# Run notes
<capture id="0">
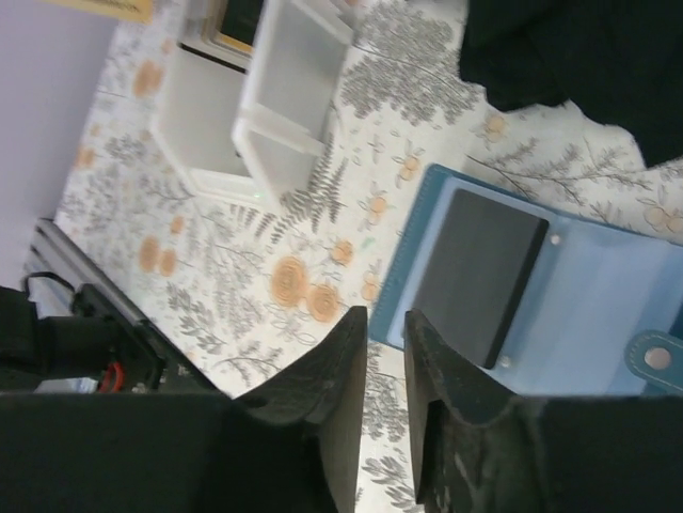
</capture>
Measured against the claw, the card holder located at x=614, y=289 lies right.
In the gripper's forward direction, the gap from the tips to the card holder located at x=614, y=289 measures 4.3 cm.
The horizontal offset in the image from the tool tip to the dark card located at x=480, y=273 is 5.0 cm to the right.
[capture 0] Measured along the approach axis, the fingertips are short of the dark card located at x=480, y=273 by 7.0 cm.
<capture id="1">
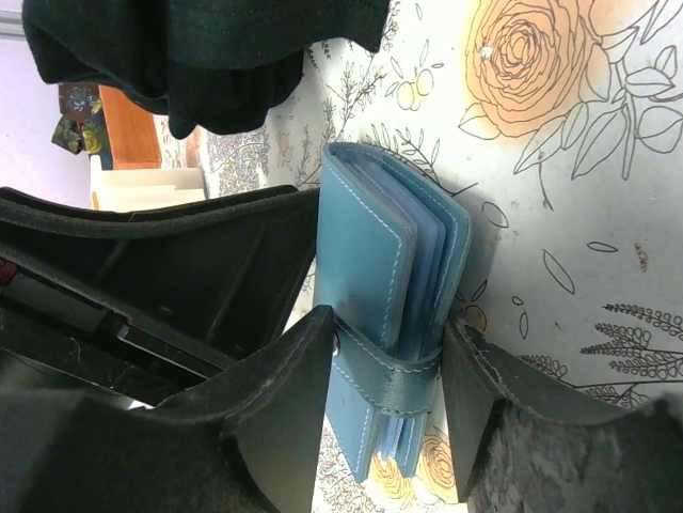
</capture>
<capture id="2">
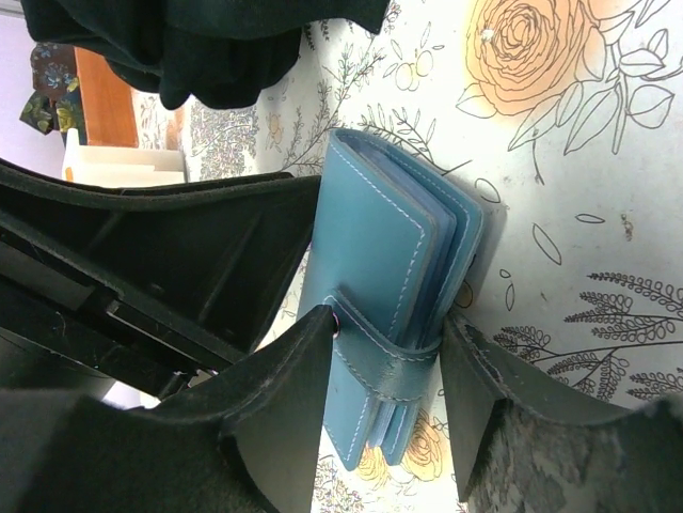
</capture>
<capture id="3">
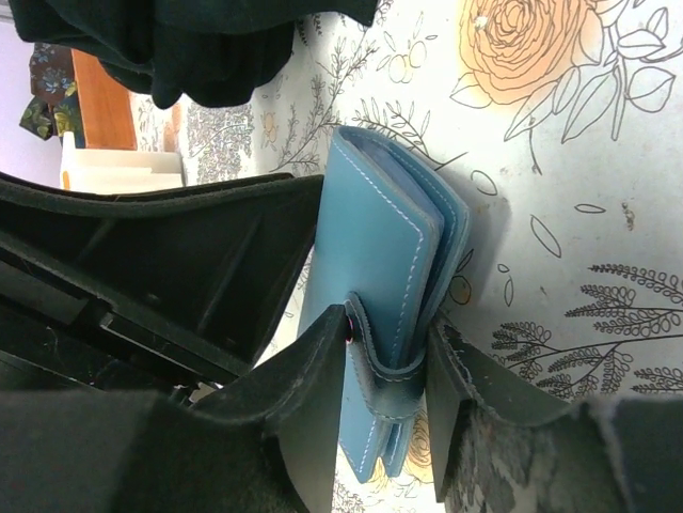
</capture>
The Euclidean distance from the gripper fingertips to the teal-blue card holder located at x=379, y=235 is 3.1 cm.
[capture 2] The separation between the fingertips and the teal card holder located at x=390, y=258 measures 2.4 cm.
